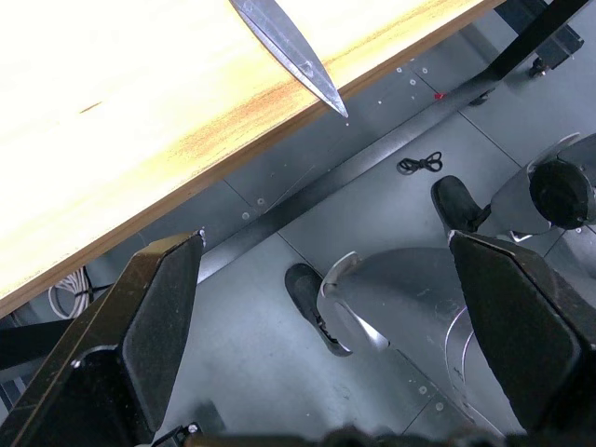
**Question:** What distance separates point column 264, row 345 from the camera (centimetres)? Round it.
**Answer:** Point column 264, row 345 sits about 74 centimetres away.

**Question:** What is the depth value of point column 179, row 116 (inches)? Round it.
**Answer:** 6 inches or so.

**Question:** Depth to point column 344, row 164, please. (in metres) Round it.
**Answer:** Point column 344, row 164 sits about 0.76 metres away.

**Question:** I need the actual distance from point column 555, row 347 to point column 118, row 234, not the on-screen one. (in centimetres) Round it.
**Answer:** roughly 16 centimetres

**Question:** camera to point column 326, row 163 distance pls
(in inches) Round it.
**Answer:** 31 inches, roughly.

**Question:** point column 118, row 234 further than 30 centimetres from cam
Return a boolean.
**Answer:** False

